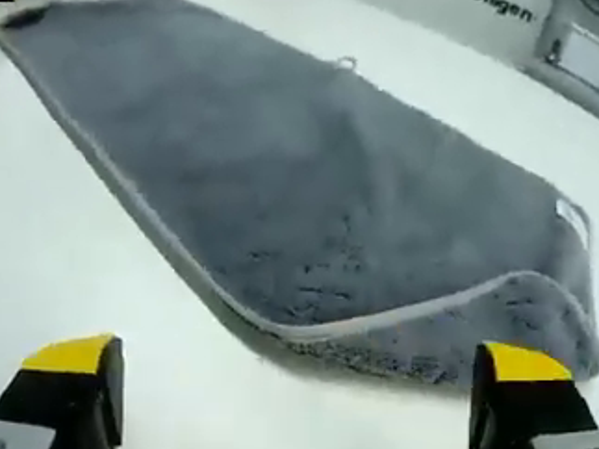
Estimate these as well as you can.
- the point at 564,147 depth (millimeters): 500
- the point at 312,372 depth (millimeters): 165
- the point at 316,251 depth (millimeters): 212
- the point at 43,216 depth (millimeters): 186
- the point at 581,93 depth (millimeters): 1617
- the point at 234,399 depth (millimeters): 147
